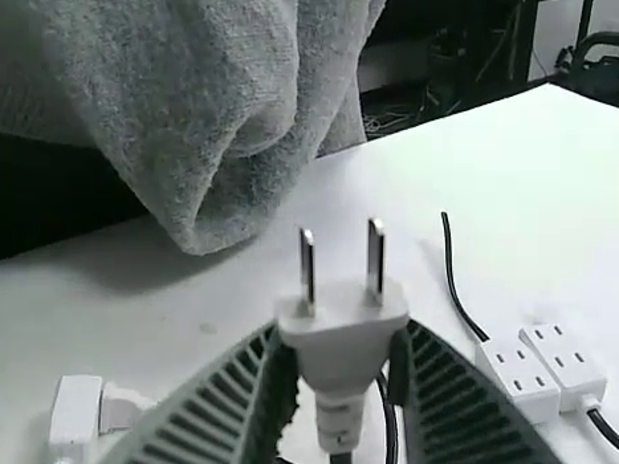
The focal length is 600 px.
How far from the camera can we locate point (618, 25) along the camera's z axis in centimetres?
266.4

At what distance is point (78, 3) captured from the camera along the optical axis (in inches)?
13.05

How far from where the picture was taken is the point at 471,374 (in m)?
0.108

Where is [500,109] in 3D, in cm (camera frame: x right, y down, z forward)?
(19.1, -12.3, 59.2)

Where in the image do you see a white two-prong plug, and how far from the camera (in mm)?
(339, 317), 117 mm

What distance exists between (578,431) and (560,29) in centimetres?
276.1

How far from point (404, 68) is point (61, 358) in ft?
7.074

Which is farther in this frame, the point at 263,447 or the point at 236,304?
the point at 236,304

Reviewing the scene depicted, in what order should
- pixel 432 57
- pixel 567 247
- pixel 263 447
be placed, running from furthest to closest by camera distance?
pixel 432 57, pixel 567 247, pixel 263 447

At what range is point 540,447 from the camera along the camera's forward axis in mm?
91

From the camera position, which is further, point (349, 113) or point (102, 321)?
point (349, 113)

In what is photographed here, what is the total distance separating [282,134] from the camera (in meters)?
0.388

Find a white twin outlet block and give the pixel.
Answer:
(541, 366)

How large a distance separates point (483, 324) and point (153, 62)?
24.1 cm

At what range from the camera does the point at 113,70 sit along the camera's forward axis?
13.67 inches

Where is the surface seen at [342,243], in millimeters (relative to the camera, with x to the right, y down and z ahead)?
(23, 8, 411)

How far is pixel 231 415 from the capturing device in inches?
3.92

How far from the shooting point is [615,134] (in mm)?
546

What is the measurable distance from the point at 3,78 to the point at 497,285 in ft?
1.053
